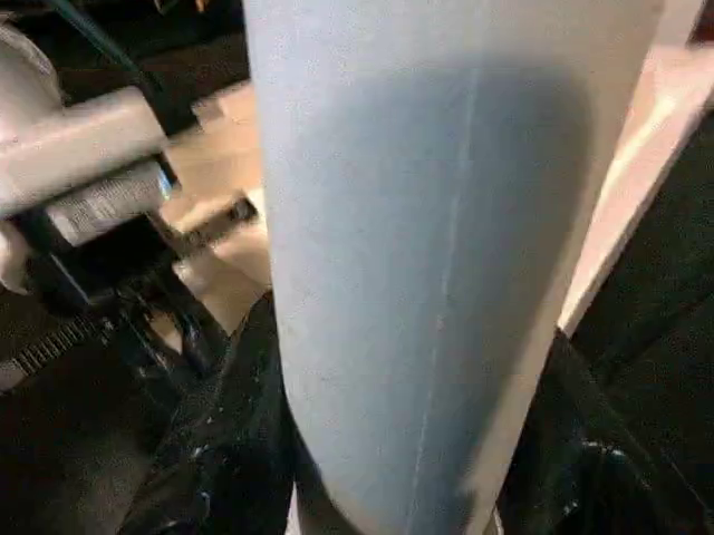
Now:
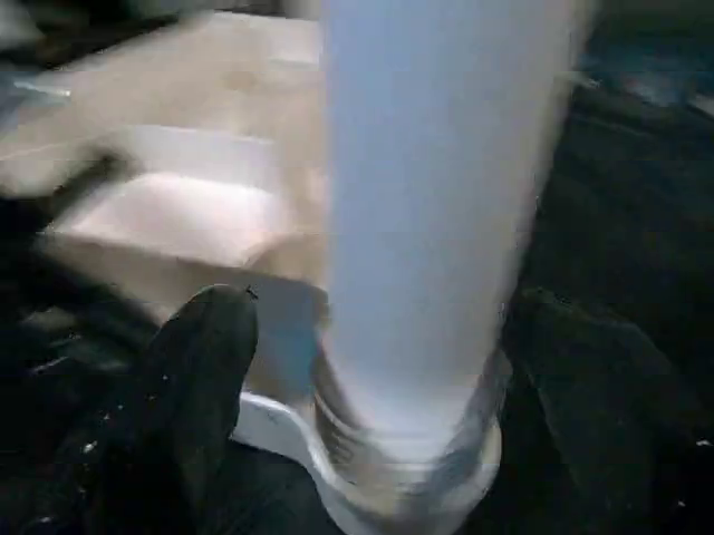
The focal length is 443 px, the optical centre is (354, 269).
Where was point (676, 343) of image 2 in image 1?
out of view
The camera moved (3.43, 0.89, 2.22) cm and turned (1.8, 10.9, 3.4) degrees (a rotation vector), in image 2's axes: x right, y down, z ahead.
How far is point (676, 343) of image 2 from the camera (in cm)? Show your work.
Match in image 1: out of view, so can't triangulate
Depth by eye ≈ 19.1 cm
